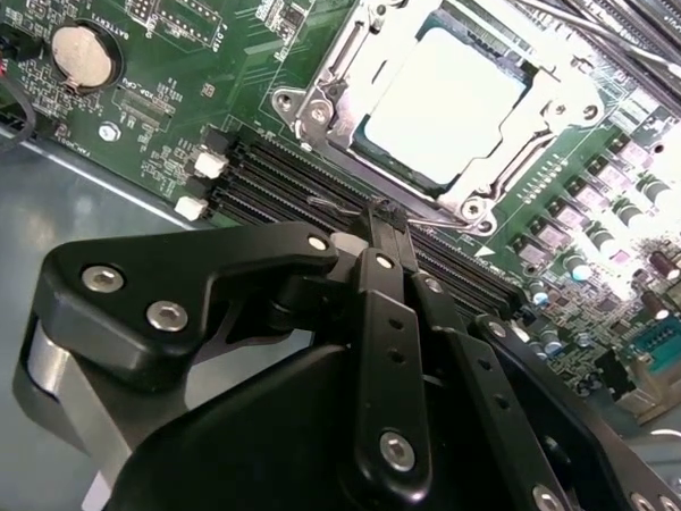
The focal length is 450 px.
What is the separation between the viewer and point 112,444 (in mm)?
65

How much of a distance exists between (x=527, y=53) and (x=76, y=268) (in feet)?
0.480

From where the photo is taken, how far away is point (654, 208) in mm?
177

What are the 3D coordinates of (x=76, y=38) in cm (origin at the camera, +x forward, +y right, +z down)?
(15.0, -8.8, -7.3)

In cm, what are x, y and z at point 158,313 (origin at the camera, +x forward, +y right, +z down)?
(7.1, -2.9, 0.9)

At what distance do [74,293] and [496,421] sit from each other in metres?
0.072

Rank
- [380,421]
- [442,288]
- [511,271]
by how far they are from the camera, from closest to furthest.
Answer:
[380,421] < [442,288] < [511,271]

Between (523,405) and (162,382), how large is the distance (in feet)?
0.256

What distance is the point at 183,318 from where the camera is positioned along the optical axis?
2.88 inches

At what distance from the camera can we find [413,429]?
0.224 feet

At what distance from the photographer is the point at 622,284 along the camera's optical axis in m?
0.198

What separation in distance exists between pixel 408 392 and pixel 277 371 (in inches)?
0.89

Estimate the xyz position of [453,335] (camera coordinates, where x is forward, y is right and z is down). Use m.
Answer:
(0.100, 0.025, 0.018)

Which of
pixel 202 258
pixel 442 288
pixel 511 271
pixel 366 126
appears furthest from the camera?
pixel 511 271

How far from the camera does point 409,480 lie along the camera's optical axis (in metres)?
0.060

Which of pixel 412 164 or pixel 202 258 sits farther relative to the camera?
pixel 412 164

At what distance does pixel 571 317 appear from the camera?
0.211 metres

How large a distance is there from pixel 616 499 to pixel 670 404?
0.159m

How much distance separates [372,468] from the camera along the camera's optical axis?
5.9 cm

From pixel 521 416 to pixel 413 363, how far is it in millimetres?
22

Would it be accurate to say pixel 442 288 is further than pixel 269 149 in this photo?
No

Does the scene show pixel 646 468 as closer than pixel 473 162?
Yes

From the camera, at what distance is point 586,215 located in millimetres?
180
